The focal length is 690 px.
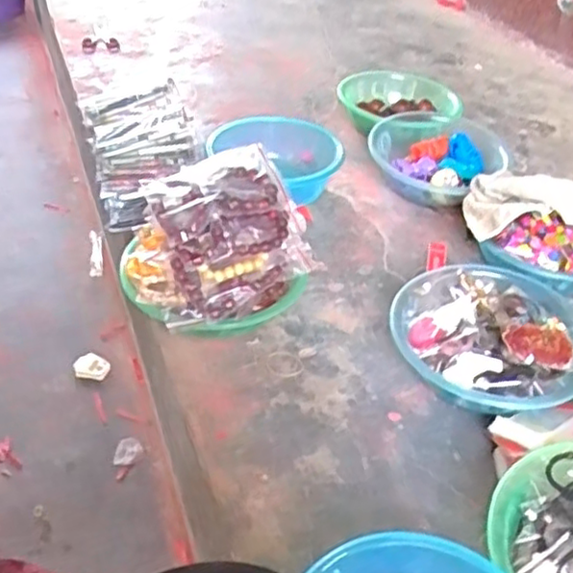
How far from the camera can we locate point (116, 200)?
1049 mm

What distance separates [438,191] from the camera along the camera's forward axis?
1.11 metres

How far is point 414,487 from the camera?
732 mm

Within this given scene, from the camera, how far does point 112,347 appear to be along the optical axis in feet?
3.67

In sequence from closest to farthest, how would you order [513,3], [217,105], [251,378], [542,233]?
[251,378] < [542,233] < [217,105] < [513,3]

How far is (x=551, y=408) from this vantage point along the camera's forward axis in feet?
2.56

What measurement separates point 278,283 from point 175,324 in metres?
0.13

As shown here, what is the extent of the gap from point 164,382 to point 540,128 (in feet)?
3.17

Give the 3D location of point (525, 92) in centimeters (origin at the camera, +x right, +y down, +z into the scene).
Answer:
(54.3, -44.0, 155.4)

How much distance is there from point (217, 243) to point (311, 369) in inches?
7.77

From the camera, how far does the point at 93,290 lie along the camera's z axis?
123.7 cm

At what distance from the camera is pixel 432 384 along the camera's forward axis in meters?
0.82

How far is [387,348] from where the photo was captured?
89.7 centimetres

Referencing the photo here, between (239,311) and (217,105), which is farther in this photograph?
(217,105)

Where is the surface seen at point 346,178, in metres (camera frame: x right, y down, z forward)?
(0.103, -0.185, 1.171)

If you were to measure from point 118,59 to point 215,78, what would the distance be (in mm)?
208

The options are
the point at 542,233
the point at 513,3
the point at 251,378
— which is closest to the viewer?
the point at 251,378

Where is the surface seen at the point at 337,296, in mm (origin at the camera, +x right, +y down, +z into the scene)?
(71, 14, 955)

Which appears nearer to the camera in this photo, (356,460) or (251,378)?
(356,460)

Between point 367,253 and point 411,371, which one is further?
point 367,253

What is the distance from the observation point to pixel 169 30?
5.054ft

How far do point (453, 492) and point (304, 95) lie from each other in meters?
0.92

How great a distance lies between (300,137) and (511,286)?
0.48 meters
